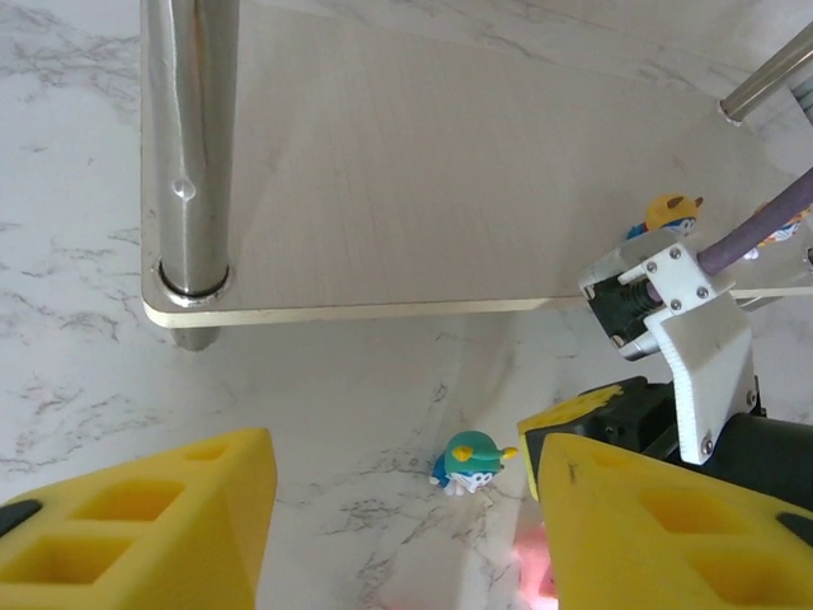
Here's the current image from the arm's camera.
Scanning the photo from the right edge inward, does the small teal plastic figurine at [470, 463] show up earlier than the yellow-orange figurine at [673, 212]?
no
If each object's y is its pixel distance from the top edge of the image, which is nearer zero, the small teal plastic figurine at [470, 463] or the yellow-orange figurine at [673, 212]?
the yellow-orange figurine
Suppose the yellow-orange figurine at [673, 212] gets packed so it sits right over the small teal plastic figurine at [470, 463]. In the photo, does the yellow-orange figurine at [673, 212] move right or left?
left
In image coordinates where y increases downward, which object has the bigger y value: the yellow-orange figurine at [673, 212] or the small teal plastic figurine at [470, 463]?
the small teal plastic figurine
